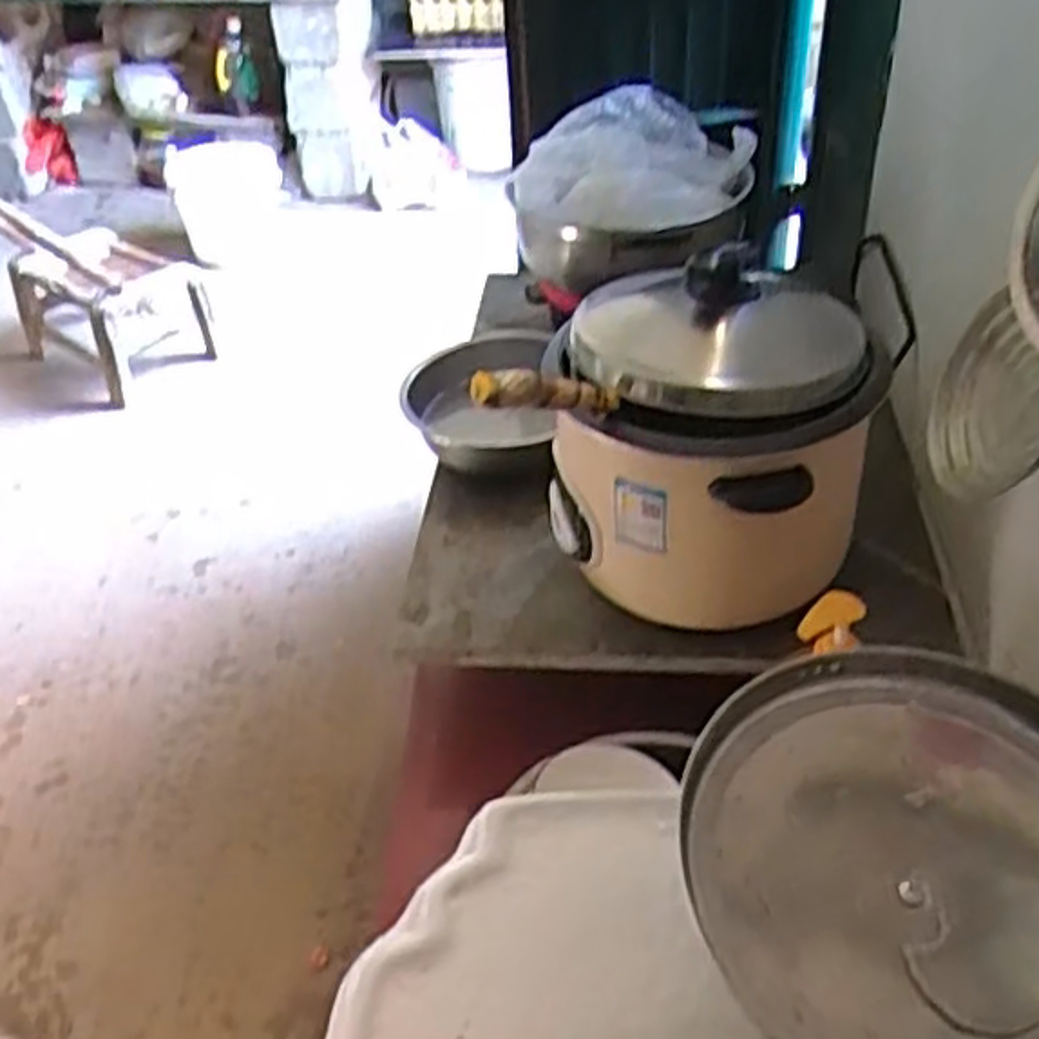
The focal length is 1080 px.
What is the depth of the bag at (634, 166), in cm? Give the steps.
Endpoints: (531, 142), (740, 176)
Actual size ~ 25.1 cm
Size in pixels = sqrt((740 - 531)**2 + (176 - 142)**2) = 212 px
Distance = focal length * actual size / size in pixels = 1080 * 25.1 / 212 = 127.9 cm
